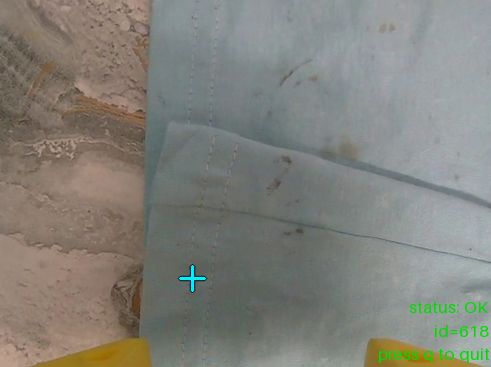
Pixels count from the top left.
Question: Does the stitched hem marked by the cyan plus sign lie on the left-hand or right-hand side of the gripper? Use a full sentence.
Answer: Measured against the claw, the stitched hem marked by the cyan plus sign lies left.

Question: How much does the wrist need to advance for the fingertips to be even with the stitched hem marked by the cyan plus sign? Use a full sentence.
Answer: Counting only the direction the gripper points, the stitched hem marked by the cyan plus sign is ahead of the jaw tips by 1.2 in.

